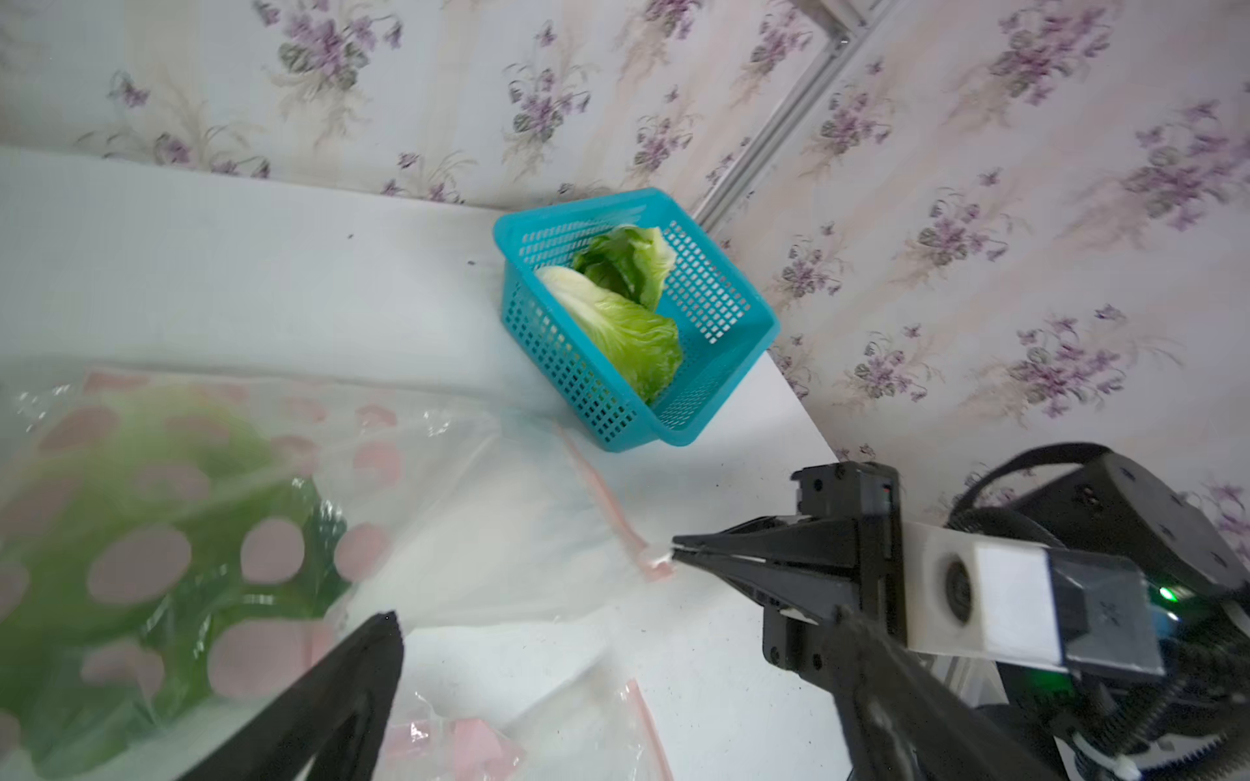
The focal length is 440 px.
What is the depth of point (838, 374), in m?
0.785
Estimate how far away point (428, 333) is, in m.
0.426
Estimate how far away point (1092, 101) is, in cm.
53.5
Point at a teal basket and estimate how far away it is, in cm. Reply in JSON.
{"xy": [726, 323], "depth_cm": 65.0}
